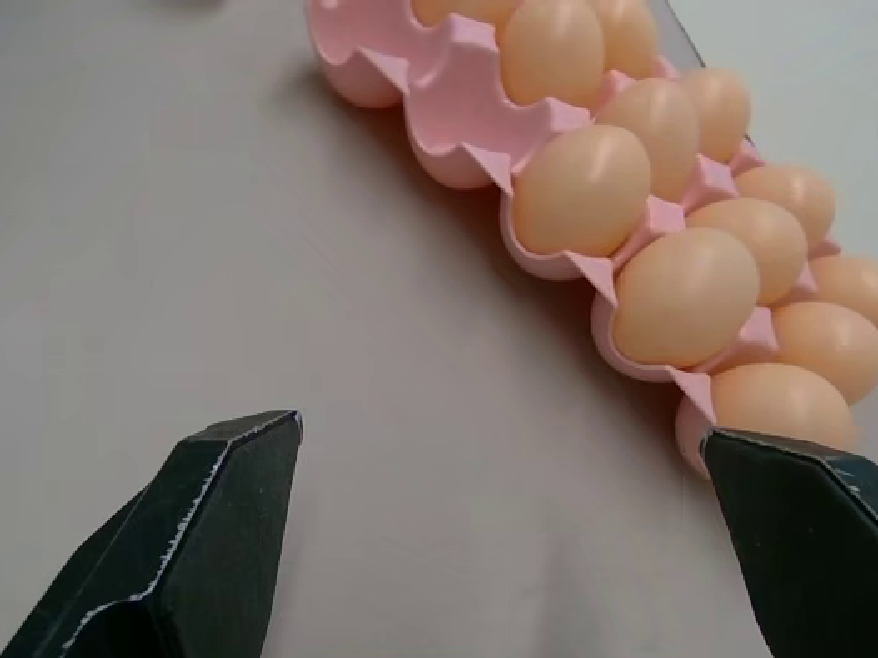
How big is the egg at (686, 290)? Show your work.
Physical span ≈ 4.2 cm
Edge pixels: (679, 365), (693, 229)
Span in the image = sqrt((693 - 679)^2 + (365 - 229)^2) = 137 px
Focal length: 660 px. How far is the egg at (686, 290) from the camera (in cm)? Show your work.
Distance = focal length * physical span / span in the image = 660 * 4.2 / 137 = 20.2 cm
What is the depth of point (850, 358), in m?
0.213
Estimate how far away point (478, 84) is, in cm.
22.4
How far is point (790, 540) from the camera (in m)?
0.079
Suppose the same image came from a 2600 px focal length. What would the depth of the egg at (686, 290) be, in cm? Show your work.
Distance = focal length * physical span / span in the image = 2600 * 4.2 / 137 = 79.7 cm
